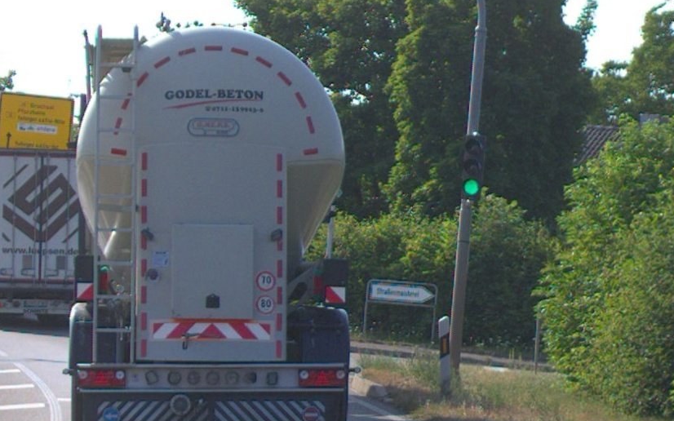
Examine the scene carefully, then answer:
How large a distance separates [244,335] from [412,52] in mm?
45228

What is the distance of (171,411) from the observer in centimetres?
2458

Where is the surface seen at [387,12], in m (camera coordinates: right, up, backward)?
(1.29, 4.93, -70.28)

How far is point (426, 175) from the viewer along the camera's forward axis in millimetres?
65608

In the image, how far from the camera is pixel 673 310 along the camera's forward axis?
31.0m

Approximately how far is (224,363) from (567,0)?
39.4 m

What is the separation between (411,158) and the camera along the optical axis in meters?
68.4

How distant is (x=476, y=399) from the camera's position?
32.3 metres

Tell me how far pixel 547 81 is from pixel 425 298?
6.54 metres

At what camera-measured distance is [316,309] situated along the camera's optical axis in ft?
85.3

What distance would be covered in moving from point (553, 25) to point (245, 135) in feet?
133

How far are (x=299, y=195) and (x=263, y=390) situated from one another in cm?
173

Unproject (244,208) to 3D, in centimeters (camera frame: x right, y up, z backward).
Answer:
(-82, 2, -2480)

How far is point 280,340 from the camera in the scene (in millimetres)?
24703

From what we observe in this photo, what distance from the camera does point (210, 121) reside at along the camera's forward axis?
24938 mm

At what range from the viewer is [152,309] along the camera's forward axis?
25810 millimetres

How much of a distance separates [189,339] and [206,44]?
8.68ft

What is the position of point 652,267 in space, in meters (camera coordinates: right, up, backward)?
(3.61, -0.65, -31.96)
